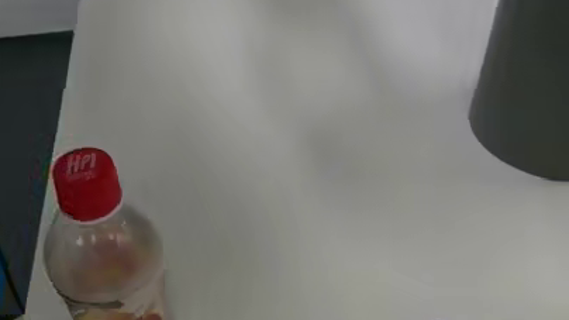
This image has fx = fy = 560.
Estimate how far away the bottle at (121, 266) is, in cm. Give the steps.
True span ≈ 5.9 cm
Edges: (63, 295), (161, 247)
Span in pixels = √((161 - 63)² + (295 - 247)²) = 109 px
Depth = focal length × true span / span in pixels = 560 × 5.9 / 109 = 30.3 cm
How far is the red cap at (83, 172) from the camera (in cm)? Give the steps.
True span ≈ 3.6 cm
Edges: (78, 148), (95, 219)
Span in pixels = √((95 - 78)² + (219 - 148)²) = 73 px
Depth = focal length × true span / span in pixels = 560 × 3.6 / 73 = 27.6 cm
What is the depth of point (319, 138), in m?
0.589
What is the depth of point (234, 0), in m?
0.785
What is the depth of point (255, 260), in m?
0.484
